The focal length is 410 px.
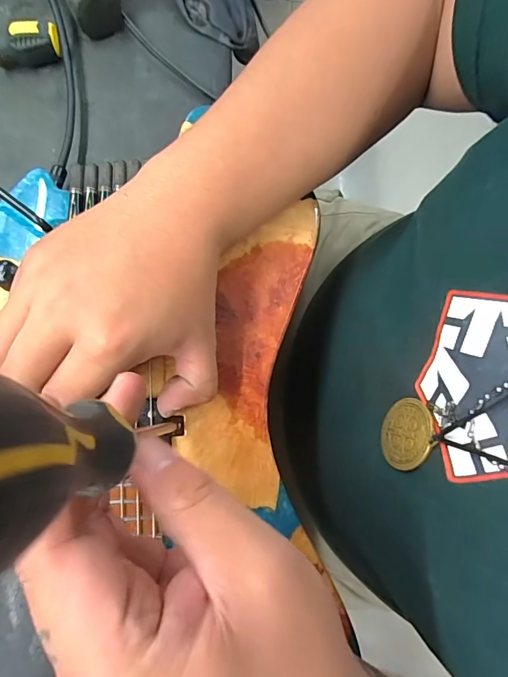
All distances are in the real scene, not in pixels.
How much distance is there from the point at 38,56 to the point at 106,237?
26.2 cm

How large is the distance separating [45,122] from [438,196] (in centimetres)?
32.4

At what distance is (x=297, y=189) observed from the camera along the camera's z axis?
0.267m

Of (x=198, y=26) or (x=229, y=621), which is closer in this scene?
(x=229, y=621)

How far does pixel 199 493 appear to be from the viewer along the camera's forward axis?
141mm

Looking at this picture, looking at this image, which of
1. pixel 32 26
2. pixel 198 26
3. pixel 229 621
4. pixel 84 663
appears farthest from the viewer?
pixel 198 26

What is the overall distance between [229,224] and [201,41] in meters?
0.250

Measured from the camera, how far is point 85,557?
112mm

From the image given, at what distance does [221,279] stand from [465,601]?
8.67 inches

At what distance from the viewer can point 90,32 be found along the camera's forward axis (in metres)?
0.358

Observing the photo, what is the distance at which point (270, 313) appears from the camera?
28.8cm

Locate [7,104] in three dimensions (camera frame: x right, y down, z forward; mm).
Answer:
(-222, -209, 345)

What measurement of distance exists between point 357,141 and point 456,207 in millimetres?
83

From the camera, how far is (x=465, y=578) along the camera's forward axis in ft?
0.664

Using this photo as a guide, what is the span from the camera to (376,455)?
0.290 metres

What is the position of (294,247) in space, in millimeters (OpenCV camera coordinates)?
(27, -66, 299)

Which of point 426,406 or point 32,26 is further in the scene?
point 32,26

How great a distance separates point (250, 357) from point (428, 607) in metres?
0.168

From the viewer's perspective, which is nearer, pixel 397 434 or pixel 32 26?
pixel 397 434

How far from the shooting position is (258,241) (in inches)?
11.69

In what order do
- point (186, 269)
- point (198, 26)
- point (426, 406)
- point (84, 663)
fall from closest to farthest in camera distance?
point (84, 663) < point (186, 269) < point (426, 406) < point (198, 26)

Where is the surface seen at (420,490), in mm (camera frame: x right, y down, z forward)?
(91, 85, 241)

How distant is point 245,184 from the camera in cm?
24.0
